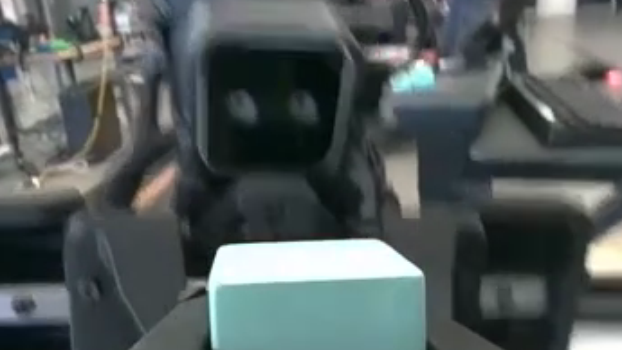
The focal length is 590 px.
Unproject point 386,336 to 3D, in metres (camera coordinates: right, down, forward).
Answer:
(0.010, 0.023, 0.081)

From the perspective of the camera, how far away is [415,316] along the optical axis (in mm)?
82

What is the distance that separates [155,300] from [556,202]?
0.380 ft

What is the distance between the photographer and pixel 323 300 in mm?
80

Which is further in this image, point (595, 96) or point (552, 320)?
point (595, 96)

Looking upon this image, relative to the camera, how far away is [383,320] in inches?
3.20

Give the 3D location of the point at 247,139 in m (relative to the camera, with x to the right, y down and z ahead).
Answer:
(-0.018, -0.010, 0.164)

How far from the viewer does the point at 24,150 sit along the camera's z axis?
13.635 feet

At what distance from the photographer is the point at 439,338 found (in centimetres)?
8.7

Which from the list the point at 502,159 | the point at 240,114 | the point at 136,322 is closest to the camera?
the point at 136,322

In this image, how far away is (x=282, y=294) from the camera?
0.08 meters

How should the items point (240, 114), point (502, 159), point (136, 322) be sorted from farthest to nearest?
point (502, 159), point (240, 114), point (136, 322)

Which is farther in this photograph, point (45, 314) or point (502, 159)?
point (502, 159)

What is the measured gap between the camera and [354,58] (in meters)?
0.16

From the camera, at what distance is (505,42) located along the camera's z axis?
1.18 m

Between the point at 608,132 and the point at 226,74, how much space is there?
81.5 centimetres

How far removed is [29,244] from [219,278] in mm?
89

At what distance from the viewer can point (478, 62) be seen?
3.616 feet

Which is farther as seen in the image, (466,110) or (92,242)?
(466,110)

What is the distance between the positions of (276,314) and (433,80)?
0.93 m

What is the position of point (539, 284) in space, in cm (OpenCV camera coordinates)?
(6.6, 3.2, 17.5)

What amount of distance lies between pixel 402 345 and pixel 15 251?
112mm

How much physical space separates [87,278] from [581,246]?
0.14 meters
